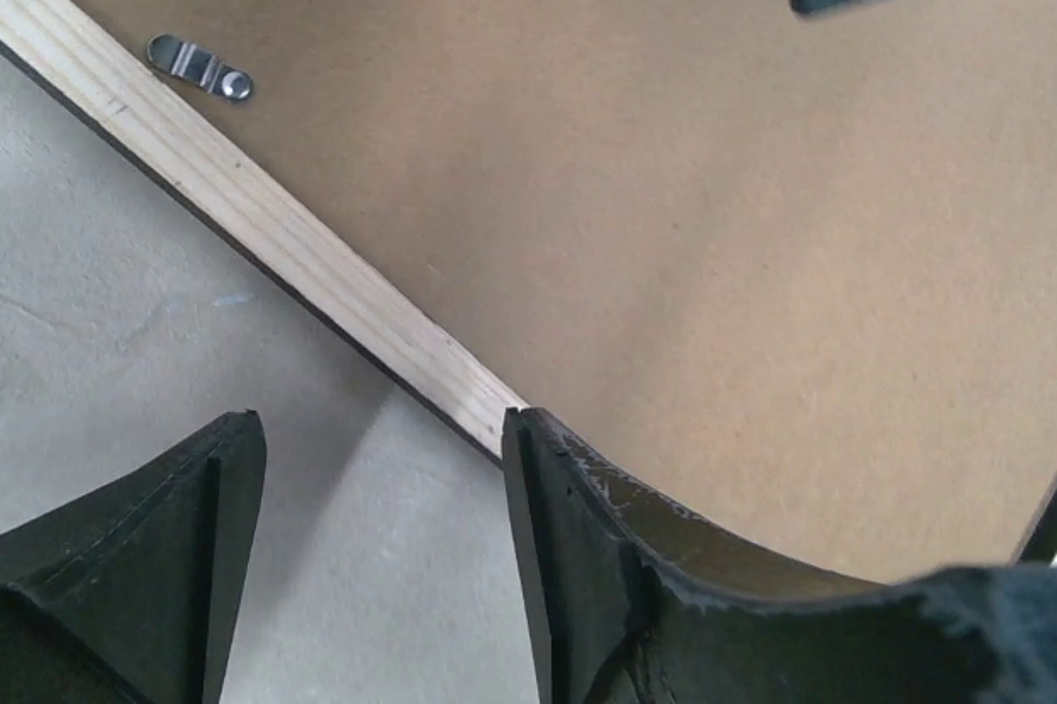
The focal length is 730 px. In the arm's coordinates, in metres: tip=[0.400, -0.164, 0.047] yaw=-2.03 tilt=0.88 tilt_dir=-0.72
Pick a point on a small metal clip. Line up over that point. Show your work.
Small metal clip: at (187, 60)
Spot straight below the gripper: (352, 406)
Offset right in the picture ≈ -0.039 m
Offset up in the picture ≈ 0.078 m
Picture right, in the arm's axes = (cos(yaw), sin(yaw)) = (cos(-2.03), sin(-2.03)) = (-0.443, -0.896)
Picture up, in the arm's axes = (-sin(yaw), cos(yaw)) = (0.896, -0.443)
Move = offset right × picture right + offset up × picture up = -0.039 × (-0.443, -0.896) + 0.078 × (0.896, -0.443) = (0.087, 0.000) m
Target = tip + move = (0.400, -0.164) + (0.087, 0.000) = (0.487, -0.164) m
Distance to move = √(0.087² + 0.000²) = 0.087 m
Lined up to begin with (within 0.02 m)? 0.087 ≥ 0.02, so no
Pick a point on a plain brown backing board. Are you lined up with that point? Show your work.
Plain brown backing board: at (755, 221)
Spot straight below the gripper: (352, 406)
Offset right in the picture ≈ 0.122 m
Offset up in the picture ≈ 0.051 m
Picture right, in the arm's axes = (cos(yaw), sin(yaw)) = (cos(-2.03), sin(-2.03)) = (-0.443, -0.896)
Picture up, in the arm's axes = (-sin(yaw), cos(yaw)) = (0.896, -0.443)
Move = offset right × picture right + offset up × picture up = 0.122 × (-0.443, -0.896) + 0.051 × (0.896, -0.443) = (-0.008, -0.132) m
Target = tip + move = (0.400, -0.164) + (-0.008, -0.132) = (0.392, -0.296) m
Distance to move = √((-0.008)² + (-0.132)²) = 0.132 m
Lined up (within 0.02 m)? 0.132 ≥ 0.02, so no
